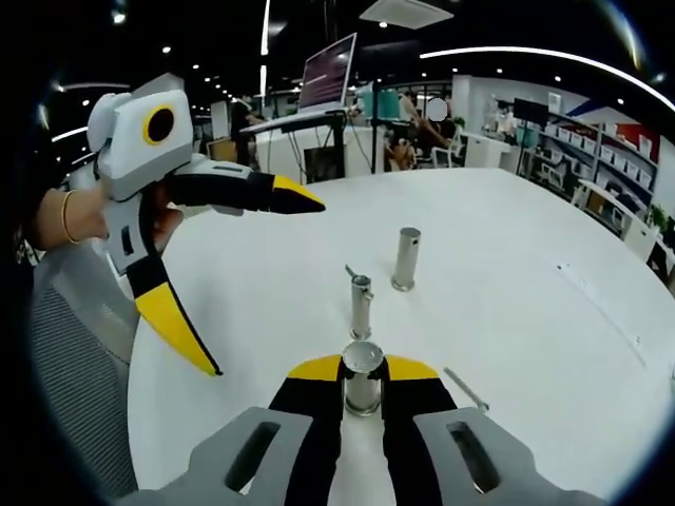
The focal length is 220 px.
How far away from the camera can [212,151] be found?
3.63 metres

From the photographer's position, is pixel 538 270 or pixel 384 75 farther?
pixel 384 75

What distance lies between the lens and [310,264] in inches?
10.45

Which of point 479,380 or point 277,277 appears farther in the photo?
point 277,277

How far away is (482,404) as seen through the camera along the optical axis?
12.0 cm

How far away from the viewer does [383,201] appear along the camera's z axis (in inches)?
16.25

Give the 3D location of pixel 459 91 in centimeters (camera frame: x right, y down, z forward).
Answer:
(263.5, -409.1, 388.3)

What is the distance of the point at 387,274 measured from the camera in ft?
0.81

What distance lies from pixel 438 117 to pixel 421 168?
2.238ft

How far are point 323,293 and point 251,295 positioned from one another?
80mm

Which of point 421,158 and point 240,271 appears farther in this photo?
point 421,158

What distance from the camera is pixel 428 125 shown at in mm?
2051

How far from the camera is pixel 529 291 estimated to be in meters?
0.21

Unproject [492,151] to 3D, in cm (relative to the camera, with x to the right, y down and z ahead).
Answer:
(209.6, -158.9, 259.3)

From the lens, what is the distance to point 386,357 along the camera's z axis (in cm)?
10.7

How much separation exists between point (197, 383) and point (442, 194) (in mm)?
523

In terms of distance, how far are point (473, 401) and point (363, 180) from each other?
496 mm

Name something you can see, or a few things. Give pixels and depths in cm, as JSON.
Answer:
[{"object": "loose cotter pin", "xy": [464, 388], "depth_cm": 13.5}]
